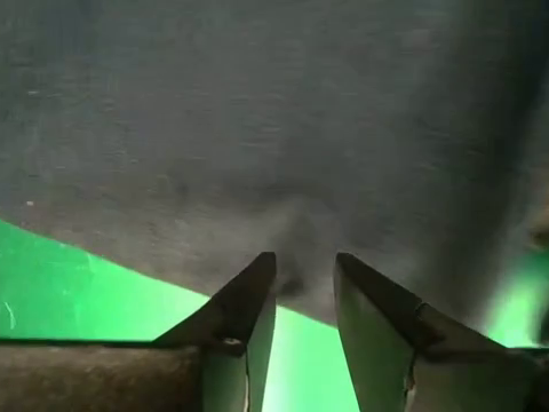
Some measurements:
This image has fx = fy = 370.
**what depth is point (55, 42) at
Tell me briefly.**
Roughly 6.3 inches.

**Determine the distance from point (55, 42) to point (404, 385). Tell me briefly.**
Straight line: 7.3 inches.

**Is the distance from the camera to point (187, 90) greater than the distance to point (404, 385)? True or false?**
True.

